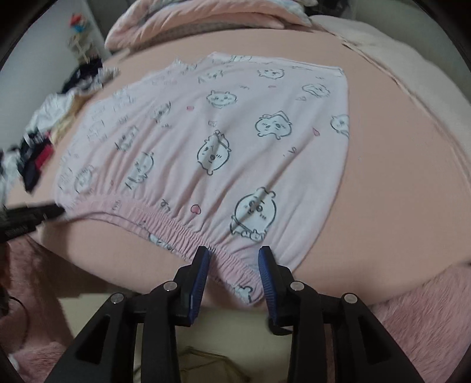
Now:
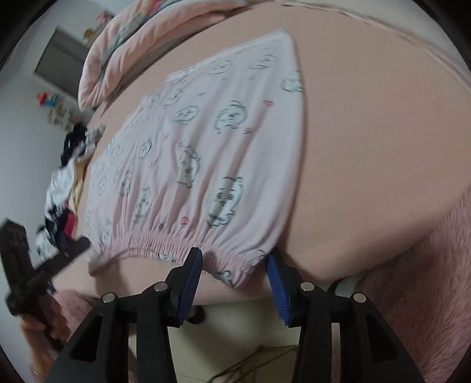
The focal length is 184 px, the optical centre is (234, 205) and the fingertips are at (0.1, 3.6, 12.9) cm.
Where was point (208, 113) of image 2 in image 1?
[248, 109]
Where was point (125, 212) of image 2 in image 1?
[117, 170]
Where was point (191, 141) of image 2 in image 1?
[223, 128]
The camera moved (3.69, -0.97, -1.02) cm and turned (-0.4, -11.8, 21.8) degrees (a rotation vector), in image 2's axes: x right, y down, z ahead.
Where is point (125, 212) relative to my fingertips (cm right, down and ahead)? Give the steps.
Same point in image 1: (117, 170)
Lens distortion: too large to triangulate
Depth by eye ≈ 21.1 cm
Right of the camera ≈ -14.2 cm
Down from the camera ≈ 1.0 cm
Offset = (right, down, depth) − fingertips = (-14.2, 1.0, 21.1) − (0.1, 3.6, 12.9) = (-14.3, -2.6, 8.2) cm
Between the fingers? no
